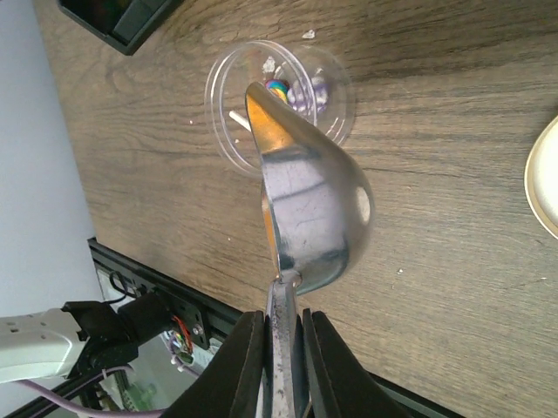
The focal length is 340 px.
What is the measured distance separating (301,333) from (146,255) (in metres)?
0.493

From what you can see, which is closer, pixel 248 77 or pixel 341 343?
pixel 341 343

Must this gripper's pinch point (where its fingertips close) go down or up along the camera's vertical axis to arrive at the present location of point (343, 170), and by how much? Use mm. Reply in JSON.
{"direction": "up", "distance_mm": 47}

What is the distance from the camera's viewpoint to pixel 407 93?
20.4cm

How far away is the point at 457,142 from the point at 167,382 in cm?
65.0

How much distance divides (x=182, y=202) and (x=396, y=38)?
296 millimetres

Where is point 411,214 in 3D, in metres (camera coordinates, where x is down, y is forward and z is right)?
(0.004, 0.224, 0.089)

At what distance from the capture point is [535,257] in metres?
0.184

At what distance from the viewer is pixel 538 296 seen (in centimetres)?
18.9

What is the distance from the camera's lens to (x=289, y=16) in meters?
0.242

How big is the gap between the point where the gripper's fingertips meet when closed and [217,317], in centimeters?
36.0

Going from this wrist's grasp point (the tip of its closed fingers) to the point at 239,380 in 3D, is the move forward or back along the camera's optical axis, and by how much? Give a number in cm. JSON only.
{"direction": "back", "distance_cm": 3.7}

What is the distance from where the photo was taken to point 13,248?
2.013 ft

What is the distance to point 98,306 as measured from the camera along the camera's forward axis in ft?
1.445

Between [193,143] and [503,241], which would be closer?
[503,241]

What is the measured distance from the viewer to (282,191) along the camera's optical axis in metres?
0.102

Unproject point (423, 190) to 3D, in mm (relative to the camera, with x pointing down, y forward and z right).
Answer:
(-12, 214, 92)

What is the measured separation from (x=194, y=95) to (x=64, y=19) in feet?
1.008

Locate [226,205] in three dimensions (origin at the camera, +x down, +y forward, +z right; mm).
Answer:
(-4, 355, -53)

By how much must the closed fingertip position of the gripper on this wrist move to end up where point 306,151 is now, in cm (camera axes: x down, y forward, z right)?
(-5.2, 1.1, 0.8)

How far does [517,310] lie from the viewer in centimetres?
19.7

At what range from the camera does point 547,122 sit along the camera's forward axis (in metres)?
0.164

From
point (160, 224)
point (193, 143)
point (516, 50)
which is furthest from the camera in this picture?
point (160, 224)

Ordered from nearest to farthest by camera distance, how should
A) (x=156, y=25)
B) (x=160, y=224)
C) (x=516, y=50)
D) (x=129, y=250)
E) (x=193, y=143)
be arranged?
(x=516, y=50), (x=156, y=25), (x=193, y=143), (x=160, y=224), (x=129, y=250)

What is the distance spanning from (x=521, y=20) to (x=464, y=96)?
0.039 metres

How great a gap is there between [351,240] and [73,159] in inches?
27.98

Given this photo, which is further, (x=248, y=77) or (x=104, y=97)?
(x=104, y=97)
